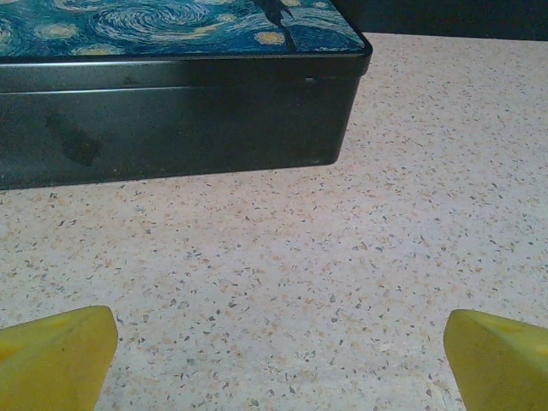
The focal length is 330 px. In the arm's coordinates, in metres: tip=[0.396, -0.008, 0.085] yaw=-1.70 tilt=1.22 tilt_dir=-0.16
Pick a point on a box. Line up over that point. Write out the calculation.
Box: pixel (134, 89)
Spot straight below the gripper: (263, 394)
Gap right in the image ~ -0.077 m
Gap up in the image ~ 0.123 m
Image right, in the arm's axes = (cos(yaw), sin(yaw)) = (cos(-1.70), sin(-1.70)) = (-0.129, -0.992)
Image up, in the arm's axes = (-sin(yaw), cos(yaw)) = (0.992, -0.129)
Move = gap right * image right + gap up * image up = -0.077 * (-0.129, -0.992) + 0.123 * (0.992, -0.129) = (0.132, 0.061) m
New position = tip + move = (0.396, -0.008) + (0.132, 0.061) = (0.528, 0.053) m
Length of the move = sqrt(0.132**2 + 0.061**2) = 0.145 m
Lined up to begin with (within 0.02 m)? 0.145 >= 0.02, so no
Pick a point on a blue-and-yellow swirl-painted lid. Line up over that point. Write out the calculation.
Blue-and-yellow swirl-painted lid: pixel (37, 27)
Spot straight below the gripper: (263, 394)
Gap right in the image ~ -0.130 m
Gap up in the image ~ 0.147 m
Image right, in the arm's axes = (cos(yaw), sin(yaw)) = (cos(-1.70), sin(-1.70)) = (-0.129, -0.992)
Image up, in the arm's axes = (-sin(yaw), cos(yaw)) = (0.992, -0.129)
Move = gap right * image right + gap up * image up = -0.130 * (-0.129, -0.992) + 0.147 * (0.992, -0.129) = (0.163, 0.110) m
New position = tip + move = (0.396, -0.008) + (0.163, 0.110) = (0.559, 0.102) m
Length of the move = sqrt(0.163**2 + 0.110**2) = 0.197 m
Lined up to begin with (within 0.02 m)? 0.197 >= 0.02, so no
